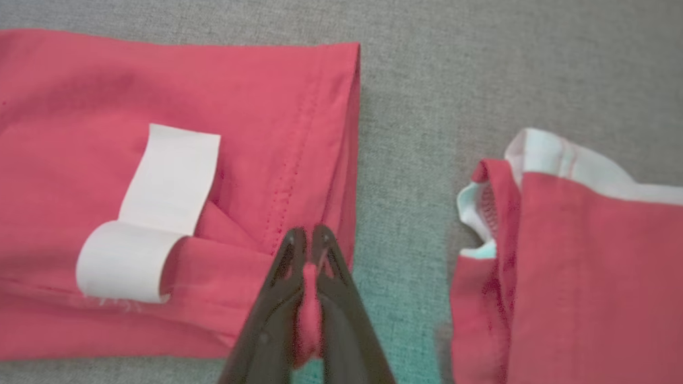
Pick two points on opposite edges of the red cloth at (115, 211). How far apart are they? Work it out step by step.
Physical span ≈ 12.3 cm
Opposite edges: (115, 40), (115, 355)
Apparent span = 355 - 40 = 315 px
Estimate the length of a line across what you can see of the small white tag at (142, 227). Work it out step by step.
Physical span ≈ 6.1 cm
Opposite edges: (115, 298), (180, 129)
Apparent span = √((180 - 115)² + (298 - 129)²) = 181 px
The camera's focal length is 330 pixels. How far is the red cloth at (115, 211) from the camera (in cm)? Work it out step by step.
Distance from the camera = focal length × physical span / apparent span = 330 × 12.3 / 315 = 12.9 cm
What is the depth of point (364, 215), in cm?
12.5
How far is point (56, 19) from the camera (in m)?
0.157
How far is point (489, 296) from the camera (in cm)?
11.0
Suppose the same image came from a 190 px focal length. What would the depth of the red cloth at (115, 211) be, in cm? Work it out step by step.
Distance from the camera = focal length × physical span / apparent span = 190 × 12.3 / 315 = 7.4 cm
